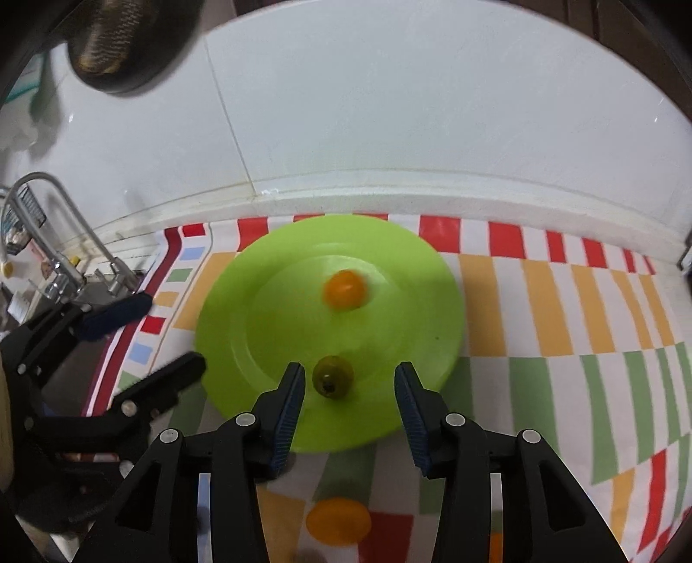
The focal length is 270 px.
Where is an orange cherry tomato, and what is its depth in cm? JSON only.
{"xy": [346, 289], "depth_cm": 20.6}
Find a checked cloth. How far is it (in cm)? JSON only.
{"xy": [563, 303], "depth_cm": 19.4}
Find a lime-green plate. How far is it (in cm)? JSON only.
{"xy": [258, 346], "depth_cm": 20.4}
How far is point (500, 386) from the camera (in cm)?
16.5
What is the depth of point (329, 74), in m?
0.167
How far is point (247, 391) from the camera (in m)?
0.175
